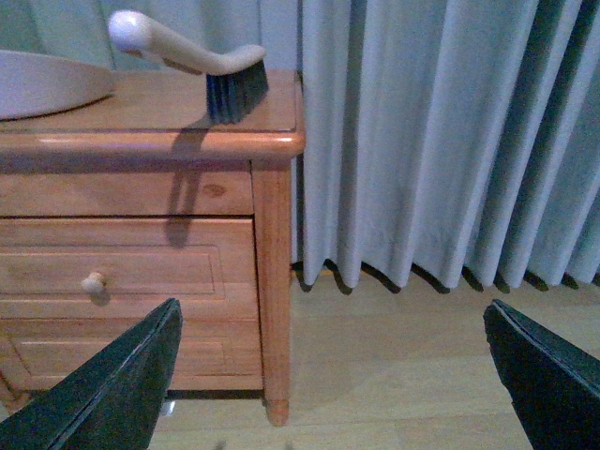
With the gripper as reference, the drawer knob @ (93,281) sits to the left.
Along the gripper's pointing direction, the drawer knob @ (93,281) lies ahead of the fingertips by 26.8 cm.
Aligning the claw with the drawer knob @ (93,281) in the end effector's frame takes 25.1 cm left and 20.0 cm down.
